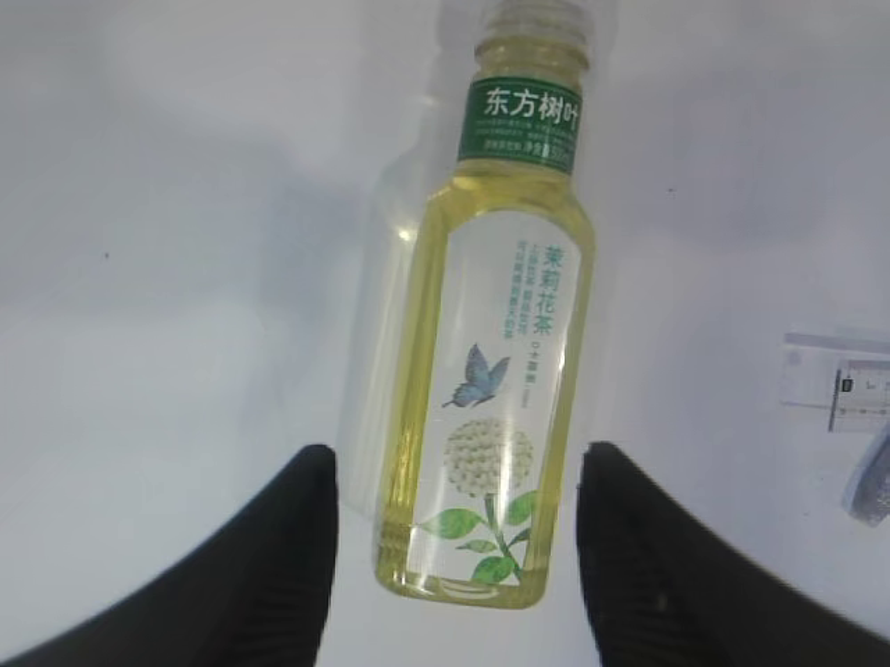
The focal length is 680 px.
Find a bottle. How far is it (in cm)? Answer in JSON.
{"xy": [502, 267], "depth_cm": 21.3}
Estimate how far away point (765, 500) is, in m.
0.294
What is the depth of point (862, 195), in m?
0.291
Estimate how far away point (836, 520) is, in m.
0.299
